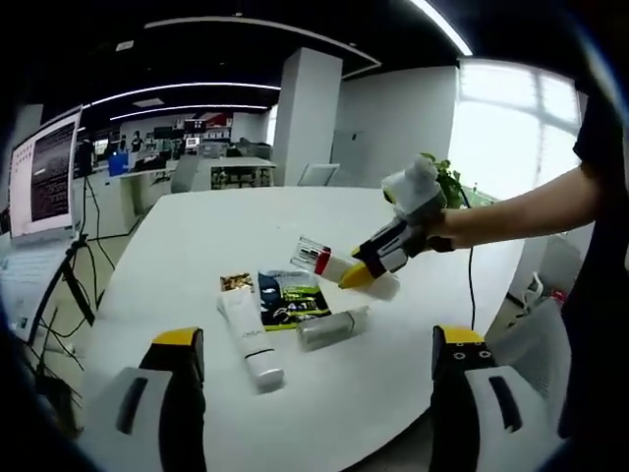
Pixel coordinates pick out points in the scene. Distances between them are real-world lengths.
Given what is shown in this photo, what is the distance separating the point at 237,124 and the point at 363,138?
14.523 ft

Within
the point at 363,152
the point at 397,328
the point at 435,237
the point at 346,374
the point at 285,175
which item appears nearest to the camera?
the point at 346,374

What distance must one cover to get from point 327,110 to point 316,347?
129.97 inches

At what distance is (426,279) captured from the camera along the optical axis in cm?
47.0

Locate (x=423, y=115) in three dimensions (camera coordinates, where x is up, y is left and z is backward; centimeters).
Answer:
(166.7, -145.0, -227.5)

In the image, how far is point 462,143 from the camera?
6.358ft

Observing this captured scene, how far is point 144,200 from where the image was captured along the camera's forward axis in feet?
7.278

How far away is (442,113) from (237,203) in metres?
2.728

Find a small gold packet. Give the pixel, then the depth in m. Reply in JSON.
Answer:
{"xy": [236, 283], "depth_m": 0.379}

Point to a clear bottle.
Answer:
(329,327)

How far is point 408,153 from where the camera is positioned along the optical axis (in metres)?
2.613

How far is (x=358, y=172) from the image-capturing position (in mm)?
3480

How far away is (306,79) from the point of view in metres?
2.403

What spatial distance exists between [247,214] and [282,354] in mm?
577

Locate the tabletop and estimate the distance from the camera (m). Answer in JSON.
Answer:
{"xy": [197, 226], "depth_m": 0.593}

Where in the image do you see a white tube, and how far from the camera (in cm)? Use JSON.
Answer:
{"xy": [246, 339], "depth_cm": 23.9}

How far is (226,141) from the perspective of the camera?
535.8 cm

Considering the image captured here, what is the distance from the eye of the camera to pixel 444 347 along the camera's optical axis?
74mm

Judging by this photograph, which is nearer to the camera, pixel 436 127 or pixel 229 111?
pixel 436 127

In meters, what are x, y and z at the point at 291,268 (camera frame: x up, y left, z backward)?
(-0.075, 0.062, -0.458)

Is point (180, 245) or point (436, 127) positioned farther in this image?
point (436, 127)
